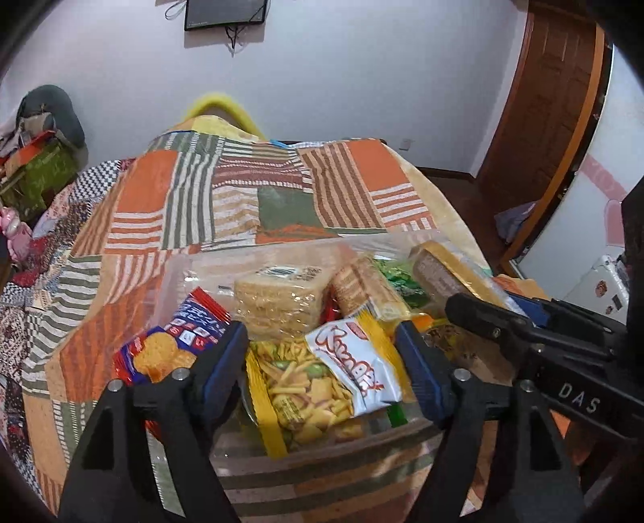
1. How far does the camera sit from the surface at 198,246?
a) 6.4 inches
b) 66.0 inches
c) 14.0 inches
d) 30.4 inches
c) 14.0 inches
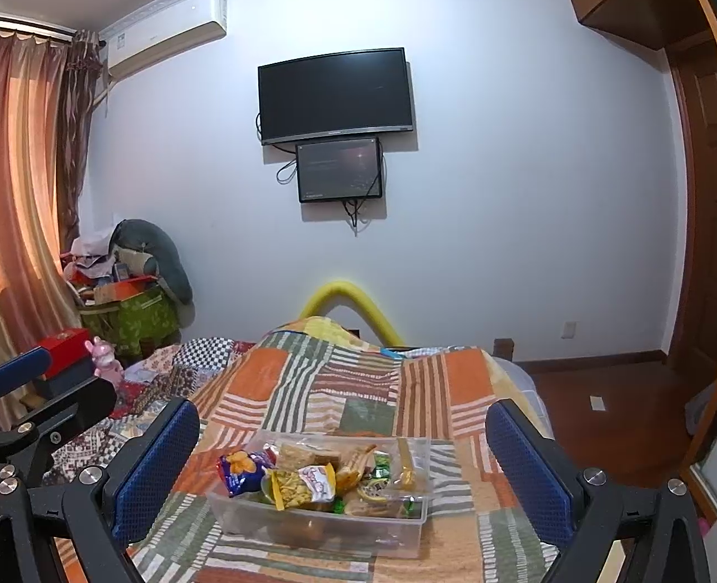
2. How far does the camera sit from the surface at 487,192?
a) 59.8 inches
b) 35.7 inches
a) 59.8 inches
